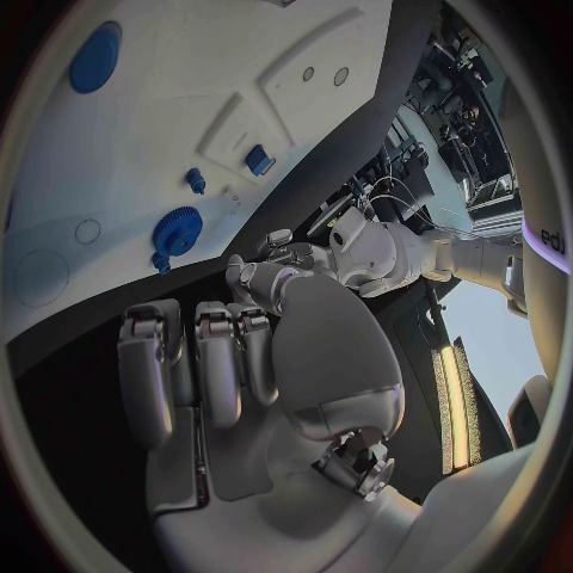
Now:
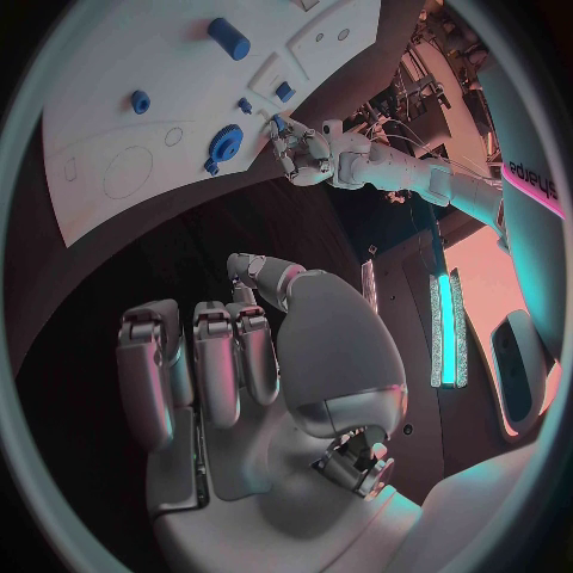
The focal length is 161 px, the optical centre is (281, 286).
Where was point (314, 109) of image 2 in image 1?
[300, 183]
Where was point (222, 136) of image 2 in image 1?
[169, 224]
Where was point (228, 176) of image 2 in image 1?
[194, 265]
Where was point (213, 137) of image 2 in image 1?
[155, 226]
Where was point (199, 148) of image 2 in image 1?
[138, 240]
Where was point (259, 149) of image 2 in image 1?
[232, 234]
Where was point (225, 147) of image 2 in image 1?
[173, 239]
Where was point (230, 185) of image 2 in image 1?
[200, 273]
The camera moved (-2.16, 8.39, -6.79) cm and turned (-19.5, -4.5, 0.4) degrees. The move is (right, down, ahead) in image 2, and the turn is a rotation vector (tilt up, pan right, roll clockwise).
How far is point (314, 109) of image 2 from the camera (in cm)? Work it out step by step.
Match in image 1: (300, 183)
Lens distortion: too large to triangulate
Depth by eye ≈ 32.2 cm
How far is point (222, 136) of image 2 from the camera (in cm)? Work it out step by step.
Match in image 1: (169, 224)
Lens distortion: too large to triangulate
Depth by eye ≈ 18.9 cm
